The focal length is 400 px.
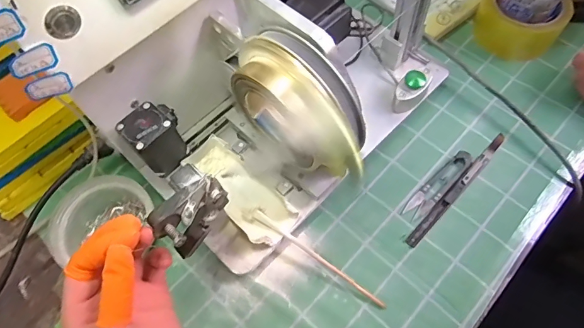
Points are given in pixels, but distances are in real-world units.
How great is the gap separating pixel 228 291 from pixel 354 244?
13.8 cm

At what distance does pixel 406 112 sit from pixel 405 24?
98 millimetres

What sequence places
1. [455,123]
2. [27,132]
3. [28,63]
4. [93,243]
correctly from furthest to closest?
[455,123]
[27,132]
[93,243]
[28,63]

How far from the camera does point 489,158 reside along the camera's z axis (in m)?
0.440

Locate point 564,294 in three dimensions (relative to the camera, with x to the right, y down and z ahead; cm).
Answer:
(30.9, 14.8, 44.7)

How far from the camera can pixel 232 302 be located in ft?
1.296

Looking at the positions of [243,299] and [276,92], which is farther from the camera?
[243,299]

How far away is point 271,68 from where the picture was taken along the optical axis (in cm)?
27.8

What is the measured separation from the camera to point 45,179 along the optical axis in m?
0.454

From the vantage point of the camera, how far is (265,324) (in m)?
0.384

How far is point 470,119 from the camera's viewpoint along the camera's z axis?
0.468 meters

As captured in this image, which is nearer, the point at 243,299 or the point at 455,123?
the point at 243,299

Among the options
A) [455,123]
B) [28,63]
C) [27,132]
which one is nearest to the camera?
[28,63]

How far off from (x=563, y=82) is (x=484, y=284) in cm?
26.7

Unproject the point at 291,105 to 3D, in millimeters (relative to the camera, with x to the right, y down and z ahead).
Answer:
(0, -39, 263)

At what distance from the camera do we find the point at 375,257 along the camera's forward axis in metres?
0.404

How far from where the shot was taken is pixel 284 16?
278mm

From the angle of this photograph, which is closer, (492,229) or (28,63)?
(28,63)

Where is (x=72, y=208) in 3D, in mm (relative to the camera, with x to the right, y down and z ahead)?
(-216, 44, 390)

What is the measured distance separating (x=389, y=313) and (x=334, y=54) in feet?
0.827

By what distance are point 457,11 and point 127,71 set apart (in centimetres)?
42.3

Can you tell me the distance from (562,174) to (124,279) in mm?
447

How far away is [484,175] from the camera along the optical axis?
433 mm
